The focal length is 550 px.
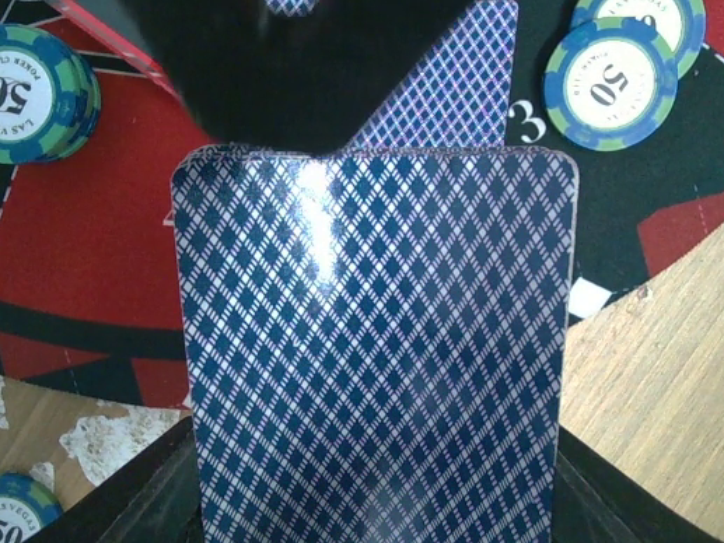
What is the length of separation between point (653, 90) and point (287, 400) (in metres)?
0.150

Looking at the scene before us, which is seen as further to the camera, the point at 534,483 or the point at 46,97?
the point at 46,97

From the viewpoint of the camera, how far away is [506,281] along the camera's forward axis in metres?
0.071

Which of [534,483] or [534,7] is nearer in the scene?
[534,483]

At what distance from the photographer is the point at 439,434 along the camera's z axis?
0.257 feet

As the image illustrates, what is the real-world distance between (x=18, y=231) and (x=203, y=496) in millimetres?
139

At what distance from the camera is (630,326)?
0.178 meters

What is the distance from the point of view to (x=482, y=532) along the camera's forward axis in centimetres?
8.1

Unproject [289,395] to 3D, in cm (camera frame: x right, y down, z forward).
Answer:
(-1.0, 1.7, 7.7)

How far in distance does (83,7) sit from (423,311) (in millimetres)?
160

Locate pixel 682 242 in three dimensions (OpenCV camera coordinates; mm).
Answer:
(102, -9, 173)

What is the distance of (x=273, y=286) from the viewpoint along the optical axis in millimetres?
72

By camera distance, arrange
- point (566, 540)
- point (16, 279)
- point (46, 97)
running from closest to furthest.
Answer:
point (566, 540), point (46, 97), point (16, 279)

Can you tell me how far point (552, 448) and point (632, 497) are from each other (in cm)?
1.4

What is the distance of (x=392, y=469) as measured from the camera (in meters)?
0.080

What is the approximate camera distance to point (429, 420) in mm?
78

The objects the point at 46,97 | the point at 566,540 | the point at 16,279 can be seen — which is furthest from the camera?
the point at 16,279

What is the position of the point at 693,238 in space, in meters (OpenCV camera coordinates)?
(0.106, -0.010, 0.173)

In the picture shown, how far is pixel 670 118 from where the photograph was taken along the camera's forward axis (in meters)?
0.170

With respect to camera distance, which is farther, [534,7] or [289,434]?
[534,7]

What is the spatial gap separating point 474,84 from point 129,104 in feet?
0.358

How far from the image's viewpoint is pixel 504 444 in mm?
78
